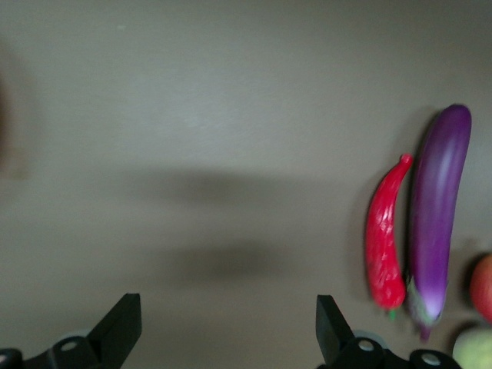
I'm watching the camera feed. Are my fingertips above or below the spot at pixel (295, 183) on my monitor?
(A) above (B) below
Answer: B
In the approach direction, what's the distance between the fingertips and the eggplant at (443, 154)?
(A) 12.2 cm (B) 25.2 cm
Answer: A
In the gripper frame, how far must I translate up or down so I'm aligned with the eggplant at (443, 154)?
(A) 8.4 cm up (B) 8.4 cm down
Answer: A
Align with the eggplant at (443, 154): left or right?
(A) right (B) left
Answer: A
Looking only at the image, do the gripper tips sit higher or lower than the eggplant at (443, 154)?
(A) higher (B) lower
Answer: B
